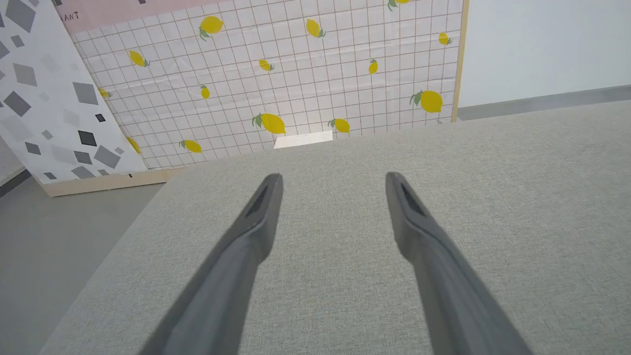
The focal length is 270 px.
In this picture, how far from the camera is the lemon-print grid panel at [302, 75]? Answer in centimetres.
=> 87.8cm
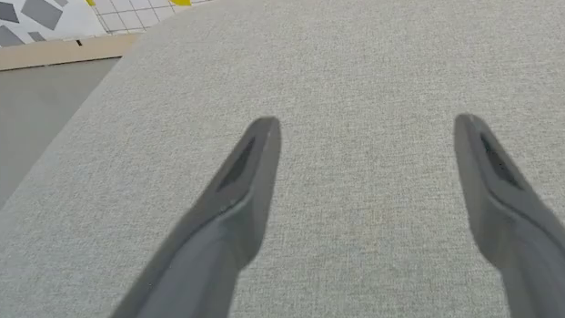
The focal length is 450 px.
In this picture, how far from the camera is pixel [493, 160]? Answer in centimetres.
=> 9.2cm
